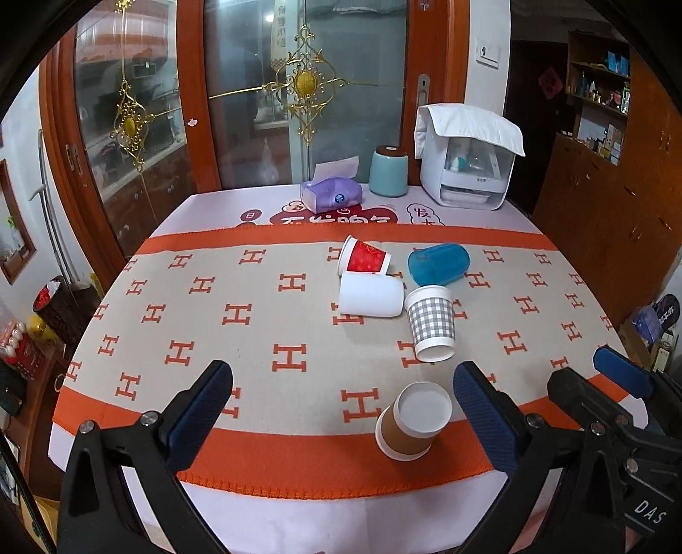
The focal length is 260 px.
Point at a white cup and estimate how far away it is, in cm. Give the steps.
Pixel: (370, 295)
Opposite edges: (339, 292), (403, 298)
Size in pixels = sqrt((403 - 339)**2 + (298 - 292)**2) = 64 px
True size ~ 9.1 cm
Distance from the camera = focal length * true size / size in pixels = 260 * 9.1 / 64 = 37.0 cm
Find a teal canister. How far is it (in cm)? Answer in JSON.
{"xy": [389, 160], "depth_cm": 64.1}
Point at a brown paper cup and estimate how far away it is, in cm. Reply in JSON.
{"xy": [408, 425], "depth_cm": 20.3}
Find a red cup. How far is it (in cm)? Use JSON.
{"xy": [358, 256], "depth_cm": 41.6}
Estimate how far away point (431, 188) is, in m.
0.687
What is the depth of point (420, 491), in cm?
21.5
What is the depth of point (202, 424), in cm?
7.9
